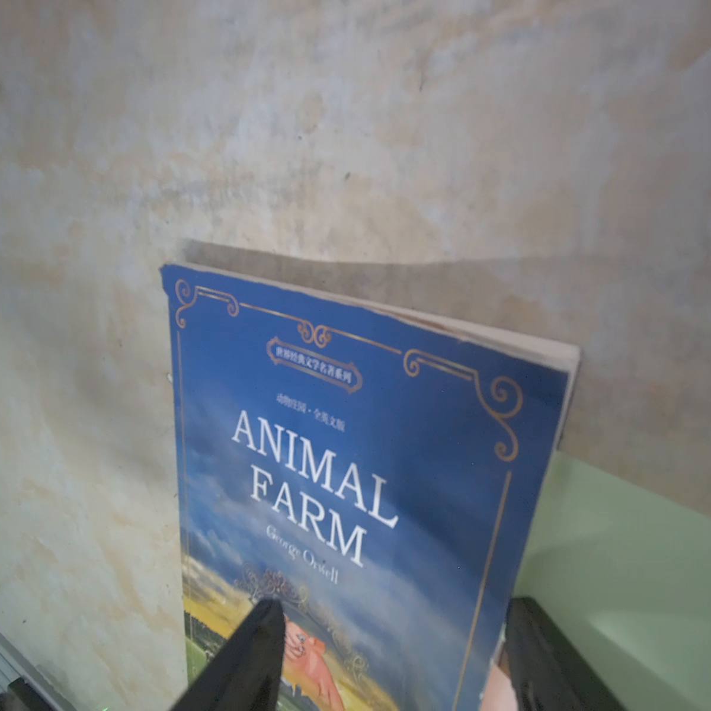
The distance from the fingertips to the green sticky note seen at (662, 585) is 7 cm.
